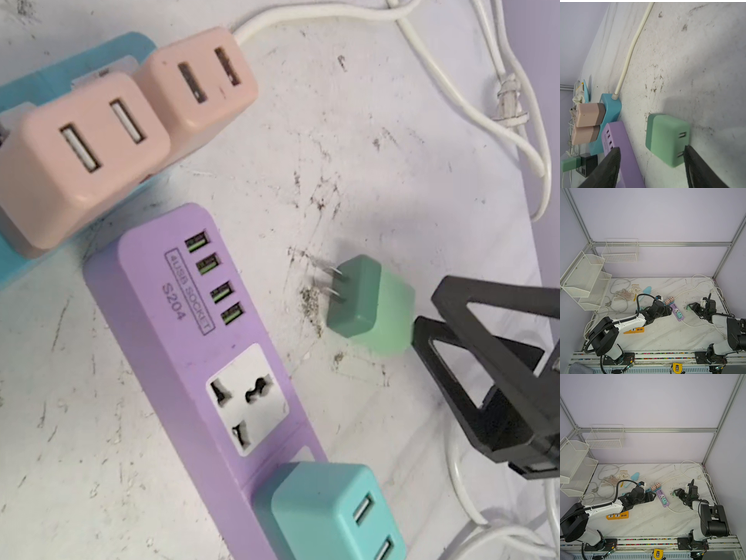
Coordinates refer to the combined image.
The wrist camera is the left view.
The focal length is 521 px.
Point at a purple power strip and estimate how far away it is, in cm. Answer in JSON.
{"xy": [179, 360], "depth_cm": 19.9}
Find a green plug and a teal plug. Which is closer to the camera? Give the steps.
Green plug: pixel (369, 306), depth ~ 29.2 cm
Teal plug: pixel (334, 526), depth ~ 17.9 cm
Depths: 17.9 < 29.2
Closer to the camera: teal plug
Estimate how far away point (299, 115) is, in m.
0.318
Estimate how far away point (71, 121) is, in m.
0.135
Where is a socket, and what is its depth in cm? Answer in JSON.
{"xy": [249, 398], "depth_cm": 22.3}
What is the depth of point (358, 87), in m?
0.366
